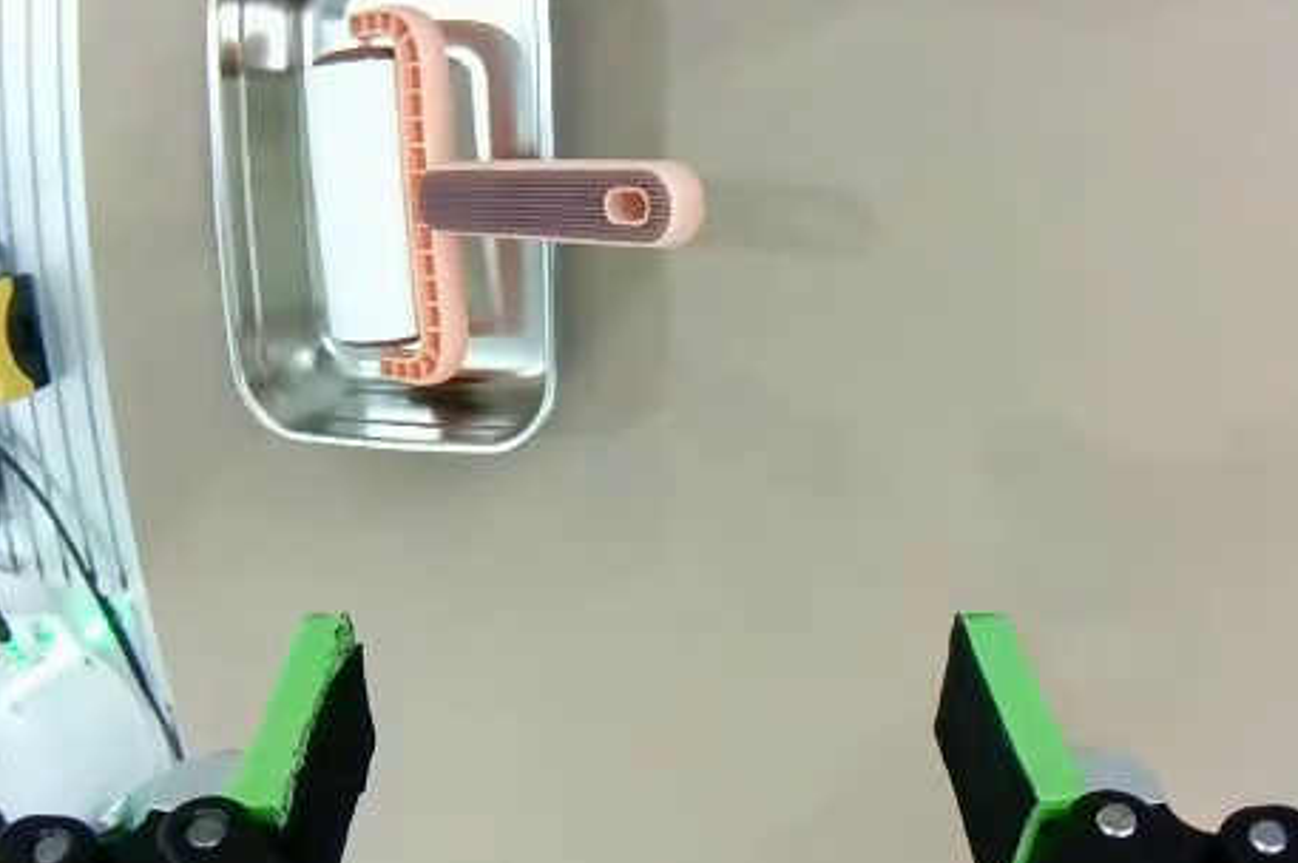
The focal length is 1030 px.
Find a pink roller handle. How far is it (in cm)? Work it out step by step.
Location: (541, 202)
Edge pixels: (560, 241), (563, 159)
Size in pixels = sqrt((563 - 560)^2 + (241 - 159)^2) = 82 px
Actual size: about 2.4 cm
Depth = focal length * actual size / size in pixels = 1030 * 2.4 / 82 = 30.1 cm
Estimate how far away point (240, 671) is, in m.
0.473
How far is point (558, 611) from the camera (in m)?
0.431
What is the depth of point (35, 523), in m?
0.655
